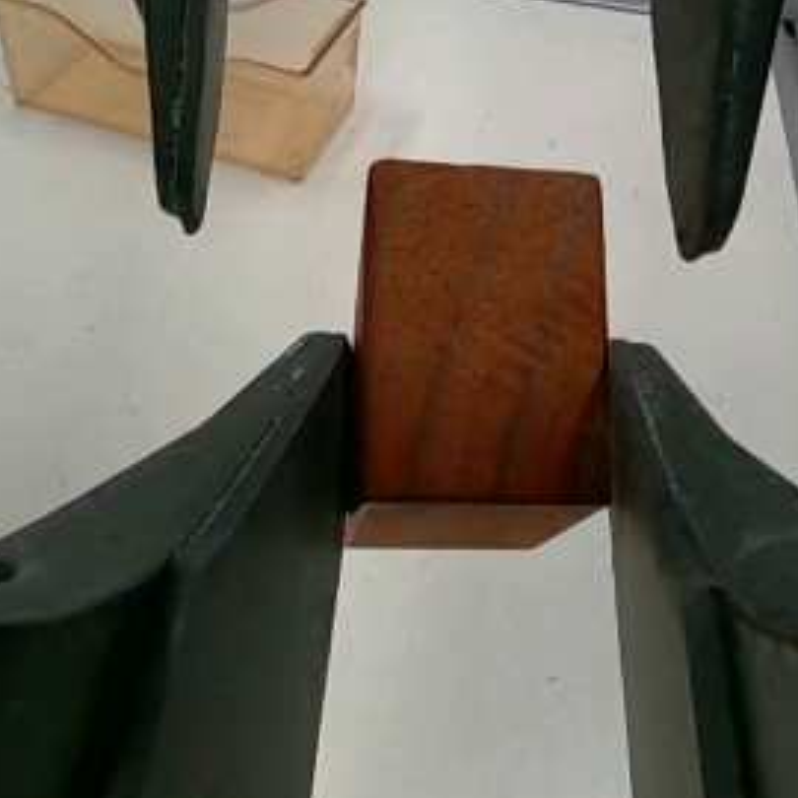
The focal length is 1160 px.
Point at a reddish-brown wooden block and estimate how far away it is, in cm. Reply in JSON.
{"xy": [480, 332], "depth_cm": 13.9}
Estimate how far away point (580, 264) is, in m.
0.145
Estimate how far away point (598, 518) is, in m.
0.434
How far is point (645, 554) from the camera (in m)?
0.087
